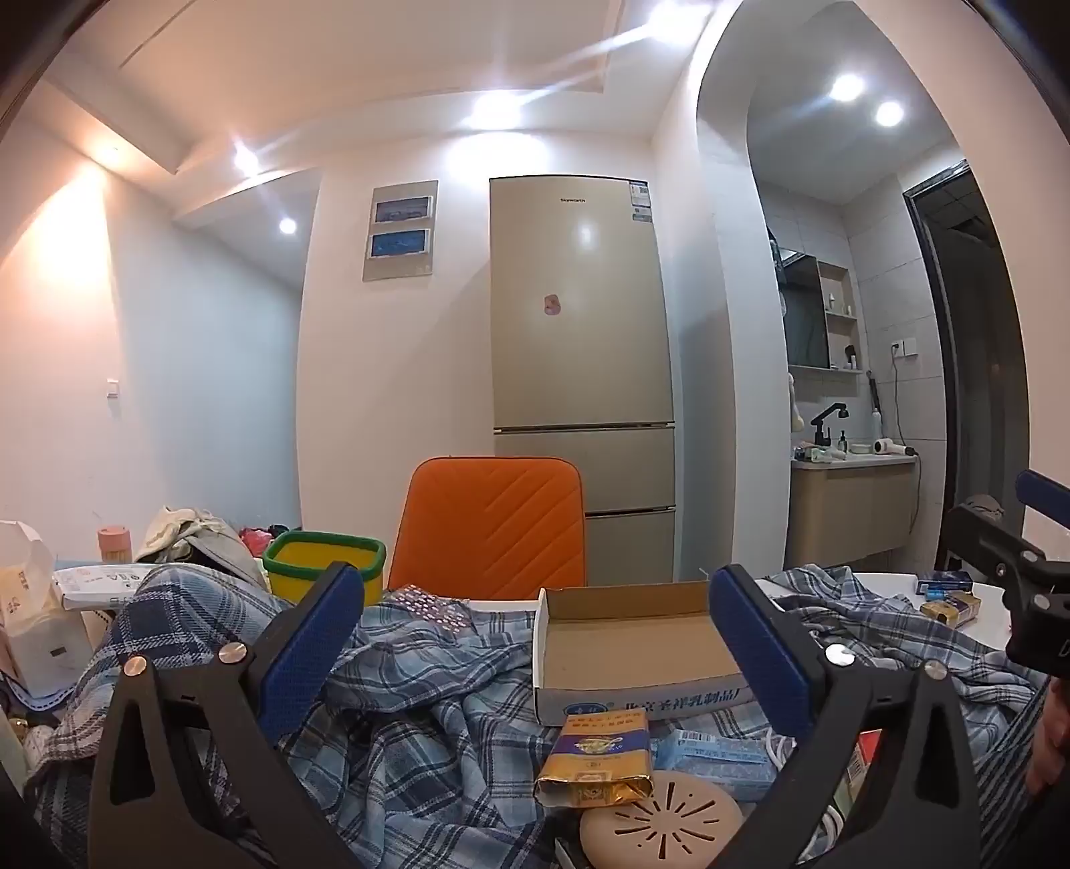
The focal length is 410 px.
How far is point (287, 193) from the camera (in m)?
1.778
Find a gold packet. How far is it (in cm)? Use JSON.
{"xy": [596, 756], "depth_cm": 16.7}
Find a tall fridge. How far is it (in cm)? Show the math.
Pixel: (582, 375)
Edge pixels: (492, 381), (671, 376)
Apparent span = √((671 − 492)² + (381 − 376)²) = 179 px
Actual span ≈ 51.4 cm
Depth = focal length × actual span ÷ apparent span = 410 × 51.4 ÷ 179 = 117.7 cm
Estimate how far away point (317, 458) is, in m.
1.618
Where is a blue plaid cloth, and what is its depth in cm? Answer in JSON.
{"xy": [415, 702], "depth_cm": 23.5}
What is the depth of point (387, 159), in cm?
157.9
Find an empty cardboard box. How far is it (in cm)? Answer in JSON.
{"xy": [629, 642], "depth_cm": 37.7}
